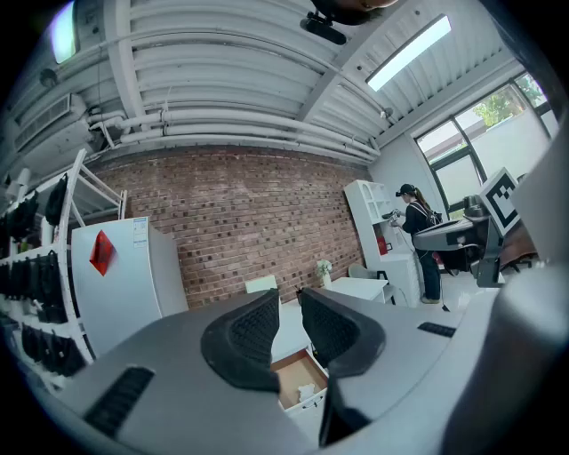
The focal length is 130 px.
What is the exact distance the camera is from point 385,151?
230.9 centimetres

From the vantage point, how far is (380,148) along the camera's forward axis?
7.819 ft

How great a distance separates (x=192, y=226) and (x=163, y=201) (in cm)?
37.5

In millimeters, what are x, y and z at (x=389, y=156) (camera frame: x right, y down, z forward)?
(2184, -1443, 2256)

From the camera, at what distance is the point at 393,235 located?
1974 mm

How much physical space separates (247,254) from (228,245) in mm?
191

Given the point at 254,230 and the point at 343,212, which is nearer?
the point at 254,230

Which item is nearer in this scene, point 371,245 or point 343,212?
point 371,245

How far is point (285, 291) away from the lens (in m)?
1.24

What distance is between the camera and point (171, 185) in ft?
3.29

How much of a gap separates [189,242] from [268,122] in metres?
1.39

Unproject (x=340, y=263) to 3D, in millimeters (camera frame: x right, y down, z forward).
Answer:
(702, 498, 1632)

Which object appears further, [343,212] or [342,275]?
[343,212]

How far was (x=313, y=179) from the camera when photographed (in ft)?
5.89

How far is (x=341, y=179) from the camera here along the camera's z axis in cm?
210.3

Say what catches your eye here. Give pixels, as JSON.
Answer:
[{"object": "drawer", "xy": [292, 372]}, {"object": "person", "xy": [414, 216]}]

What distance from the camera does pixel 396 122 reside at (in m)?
1.90

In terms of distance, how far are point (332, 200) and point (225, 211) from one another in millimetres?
1405
